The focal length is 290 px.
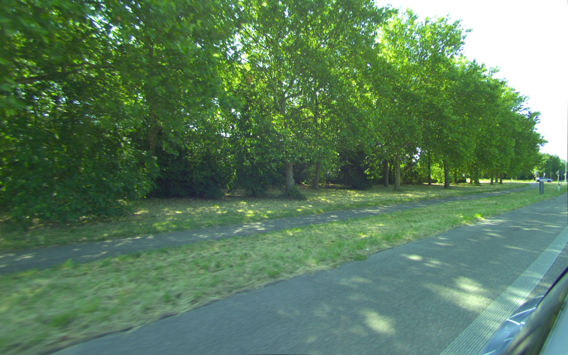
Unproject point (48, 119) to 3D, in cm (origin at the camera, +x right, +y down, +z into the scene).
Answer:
(-802, -180, 1019)

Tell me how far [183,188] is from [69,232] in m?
9.64

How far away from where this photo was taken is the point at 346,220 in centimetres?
1061

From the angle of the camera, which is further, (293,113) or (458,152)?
(458,152)

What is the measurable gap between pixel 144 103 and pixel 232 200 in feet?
34.0

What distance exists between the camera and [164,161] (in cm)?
1736

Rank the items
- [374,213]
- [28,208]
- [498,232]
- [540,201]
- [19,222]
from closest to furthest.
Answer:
[498,232], [28,208], [19,222], [374,213], [540,201]

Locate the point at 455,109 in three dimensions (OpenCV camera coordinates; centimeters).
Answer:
(1422, -504, 2387)

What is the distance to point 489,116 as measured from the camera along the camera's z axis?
2370 cm

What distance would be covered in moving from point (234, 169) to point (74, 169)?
9.51 m

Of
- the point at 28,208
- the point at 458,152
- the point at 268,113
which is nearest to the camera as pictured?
the point at 28,208

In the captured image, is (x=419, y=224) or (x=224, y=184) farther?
(x=224, y=184)

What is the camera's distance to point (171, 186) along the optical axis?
701 inches

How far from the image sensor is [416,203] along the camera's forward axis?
17875 mm

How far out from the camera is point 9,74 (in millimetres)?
5714

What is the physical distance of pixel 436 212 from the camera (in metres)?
12.2

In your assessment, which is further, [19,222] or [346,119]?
[346,119]

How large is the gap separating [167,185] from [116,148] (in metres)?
5.18

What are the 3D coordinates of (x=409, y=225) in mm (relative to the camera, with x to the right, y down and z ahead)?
(3739, 1430, 8516)

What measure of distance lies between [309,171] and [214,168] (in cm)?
1409

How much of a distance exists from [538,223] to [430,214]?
3.27 meters

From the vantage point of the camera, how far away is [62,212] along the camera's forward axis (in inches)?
362

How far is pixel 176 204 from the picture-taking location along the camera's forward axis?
1567 centimetres
